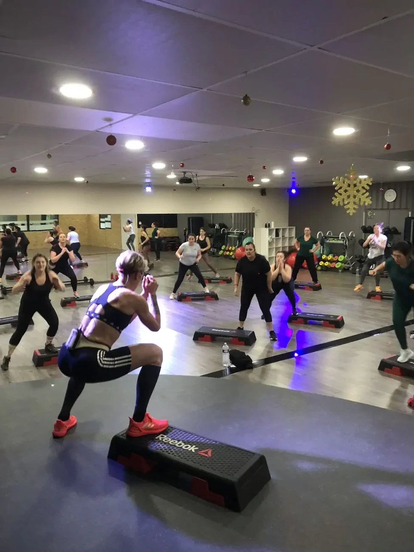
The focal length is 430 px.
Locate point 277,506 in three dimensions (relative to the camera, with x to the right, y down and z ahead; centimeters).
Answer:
(38, 125, 230)

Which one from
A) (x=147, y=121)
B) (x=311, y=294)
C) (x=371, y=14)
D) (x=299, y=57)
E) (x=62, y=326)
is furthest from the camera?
(x=311, y=294)

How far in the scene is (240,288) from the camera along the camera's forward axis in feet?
30.9

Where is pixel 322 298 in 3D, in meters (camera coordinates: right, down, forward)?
(2.27, 0.45, 8.38)

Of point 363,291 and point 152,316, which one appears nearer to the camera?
point 152,316

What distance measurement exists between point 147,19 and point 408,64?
1.62 metres

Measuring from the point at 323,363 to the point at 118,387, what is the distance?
7.41ft

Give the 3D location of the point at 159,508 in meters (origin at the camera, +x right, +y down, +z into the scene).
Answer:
(-0.26, 1.25, 2.29)

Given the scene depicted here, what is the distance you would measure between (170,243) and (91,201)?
6.79m

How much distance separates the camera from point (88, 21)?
1885 mm

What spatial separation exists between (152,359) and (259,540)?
3.70 feet

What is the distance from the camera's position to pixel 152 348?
2.65 m

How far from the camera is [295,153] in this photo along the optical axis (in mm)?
6355

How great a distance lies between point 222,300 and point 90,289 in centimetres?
324

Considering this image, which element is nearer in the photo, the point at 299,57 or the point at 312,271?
the point at 299,57

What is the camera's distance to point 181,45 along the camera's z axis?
7.13 feet

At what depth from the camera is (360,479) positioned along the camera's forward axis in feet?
8.27

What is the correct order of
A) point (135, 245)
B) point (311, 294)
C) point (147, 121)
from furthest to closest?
point (135, 245) > point (311, 294) > point (147, 121)

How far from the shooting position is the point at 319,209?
1459cm

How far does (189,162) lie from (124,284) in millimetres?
5012

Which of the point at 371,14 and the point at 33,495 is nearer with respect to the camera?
the point at 371,14

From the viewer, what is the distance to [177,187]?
1230cm

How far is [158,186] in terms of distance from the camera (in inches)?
477
